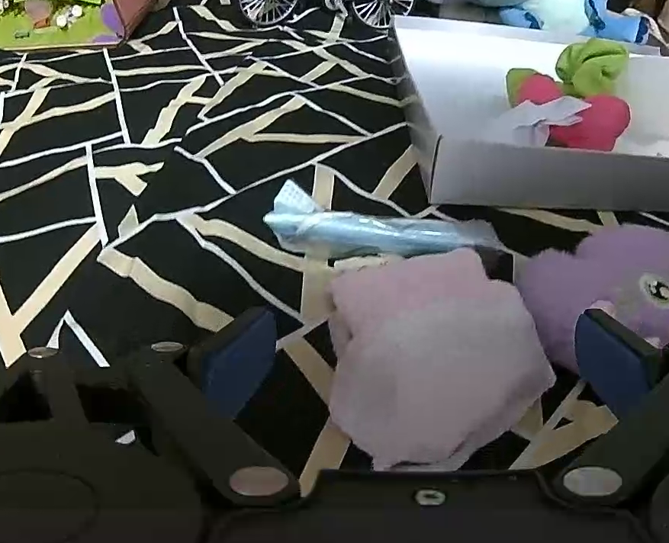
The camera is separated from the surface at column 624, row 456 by 6.1 cm.
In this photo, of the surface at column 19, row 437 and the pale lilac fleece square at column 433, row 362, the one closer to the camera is the surface at column 19, row 437.
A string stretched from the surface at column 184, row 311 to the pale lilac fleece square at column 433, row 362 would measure 10.3 cm.
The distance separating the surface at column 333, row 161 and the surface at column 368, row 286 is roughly 14.4 cm.
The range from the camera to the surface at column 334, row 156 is 30.4 cm.
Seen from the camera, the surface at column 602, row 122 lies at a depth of 28.1 cm.
